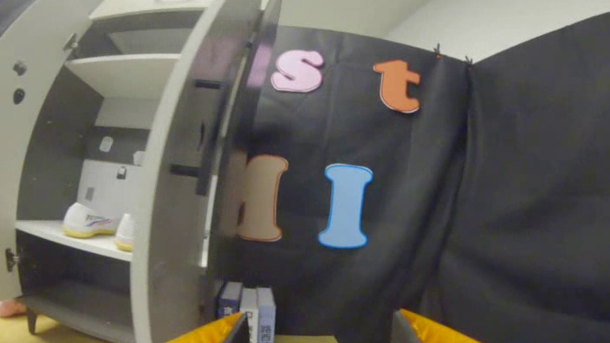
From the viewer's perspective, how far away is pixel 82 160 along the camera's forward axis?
66.5cm

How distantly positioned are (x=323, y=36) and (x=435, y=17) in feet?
3.65

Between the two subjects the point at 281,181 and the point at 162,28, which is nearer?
the point at 162,28

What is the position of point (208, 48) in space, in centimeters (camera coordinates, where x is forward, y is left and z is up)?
(26.7, 10.7, 15.7)

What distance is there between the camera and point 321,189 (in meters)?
0.95

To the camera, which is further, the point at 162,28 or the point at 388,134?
the point at 388,134

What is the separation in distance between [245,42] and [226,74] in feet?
0.45

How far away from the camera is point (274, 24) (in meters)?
0.68

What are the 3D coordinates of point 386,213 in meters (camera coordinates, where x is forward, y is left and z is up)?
(0.957, -0.295, -0.168)

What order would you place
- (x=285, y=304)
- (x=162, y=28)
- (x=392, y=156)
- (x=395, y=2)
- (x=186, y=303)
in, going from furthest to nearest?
(x=395, y=2) → (x=392, y=156) → (x=285, y=304) → (x=162, y=28) → (x=186, y=303)

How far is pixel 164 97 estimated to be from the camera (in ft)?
0.71

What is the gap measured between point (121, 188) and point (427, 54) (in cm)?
134.1

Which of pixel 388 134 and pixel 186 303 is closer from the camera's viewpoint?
pixel 186 303

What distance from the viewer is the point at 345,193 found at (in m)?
0.95

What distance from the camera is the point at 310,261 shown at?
906mm

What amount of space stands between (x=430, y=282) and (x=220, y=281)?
84.7cm

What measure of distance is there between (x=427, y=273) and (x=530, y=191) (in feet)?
1.77

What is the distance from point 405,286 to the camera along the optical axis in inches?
36.86

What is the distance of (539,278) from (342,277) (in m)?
0.67

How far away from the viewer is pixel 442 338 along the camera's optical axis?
0.309ft

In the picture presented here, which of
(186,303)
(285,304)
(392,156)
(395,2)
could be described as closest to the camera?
(186,303)

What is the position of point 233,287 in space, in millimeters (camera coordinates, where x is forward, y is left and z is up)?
(571, 169, -299)

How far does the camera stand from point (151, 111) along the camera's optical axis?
738mm
